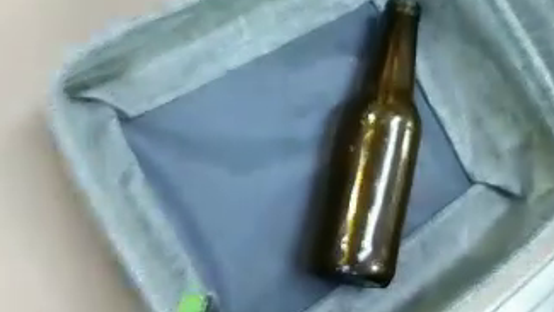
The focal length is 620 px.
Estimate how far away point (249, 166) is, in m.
0.389
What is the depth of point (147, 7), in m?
0.399
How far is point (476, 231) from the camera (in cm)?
42.1
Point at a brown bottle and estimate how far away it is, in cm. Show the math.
Pixel: (374, 159)
Endpoints: (340, 134), (416, 148)
Span in the image = √((416 - 340)² + (148 - 134)²) = 77 px
True span ≈ 4.8 cm
Distance = focal length · true span / span in the image = 620 · 4.8 / 77 = 38.6 cm
